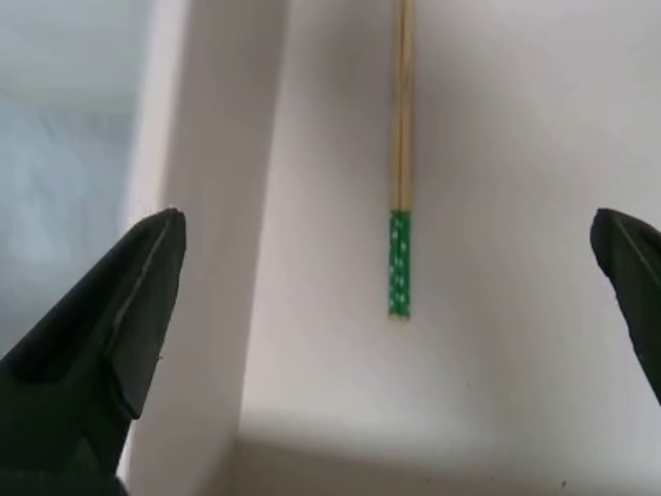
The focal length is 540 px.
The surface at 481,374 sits 364 mm from the camera.
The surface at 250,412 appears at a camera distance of 392 mm.
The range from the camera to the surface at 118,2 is 370 mm.
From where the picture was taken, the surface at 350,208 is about 390 mm away.
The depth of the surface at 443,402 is 366 mm.
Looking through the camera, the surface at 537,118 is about 364 mm away.
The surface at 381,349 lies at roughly 380 mm from the camera.
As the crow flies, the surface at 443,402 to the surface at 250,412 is 136 mm.
